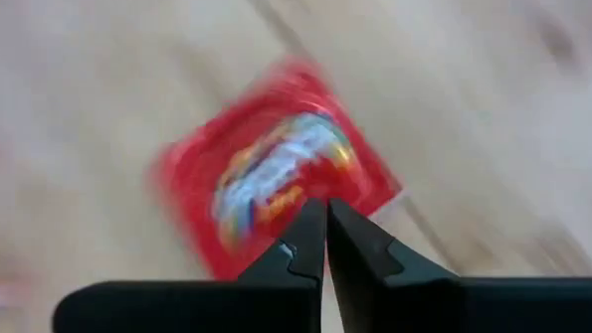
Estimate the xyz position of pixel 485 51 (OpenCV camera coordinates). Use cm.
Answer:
(7.5, -4.6, 12.7)

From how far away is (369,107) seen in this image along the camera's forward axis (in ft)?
0.441

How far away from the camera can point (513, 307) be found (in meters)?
0.035

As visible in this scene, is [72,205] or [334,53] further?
[72,205]

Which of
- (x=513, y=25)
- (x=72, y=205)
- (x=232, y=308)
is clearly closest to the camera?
(x=232, y=308)

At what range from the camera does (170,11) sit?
0.153 metres

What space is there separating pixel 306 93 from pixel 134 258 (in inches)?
4.34

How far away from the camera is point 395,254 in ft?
0.223

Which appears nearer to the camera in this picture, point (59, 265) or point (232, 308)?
point (232, 308)

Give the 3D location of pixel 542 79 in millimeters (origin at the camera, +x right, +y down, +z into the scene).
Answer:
(95, -34, 122)

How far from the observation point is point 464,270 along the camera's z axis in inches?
4.95

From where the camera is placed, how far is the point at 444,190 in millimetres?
128

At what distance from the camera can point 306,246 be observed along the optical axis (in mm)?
72

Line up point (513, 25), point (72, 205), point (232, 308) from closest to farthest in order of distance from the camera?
point (232, 308)
point (513, 25)
point (72, 205)

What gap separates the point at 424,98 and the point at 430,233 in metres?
0.054

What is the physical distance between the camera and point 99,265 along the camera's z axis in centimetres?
15.6

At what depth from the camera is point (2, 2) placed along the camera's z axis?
0.172m

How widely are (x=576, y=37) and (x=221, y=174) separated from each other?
5.94 inches

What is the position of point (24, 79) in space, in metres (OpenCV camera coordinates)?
(-0.141, -0.046, 0.168)

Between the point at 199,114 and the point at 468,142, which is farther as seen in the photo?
the point at 199,114

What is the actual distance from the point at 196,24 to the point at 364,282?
0.137m

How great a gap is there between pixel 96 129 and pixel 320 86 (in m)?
0.112
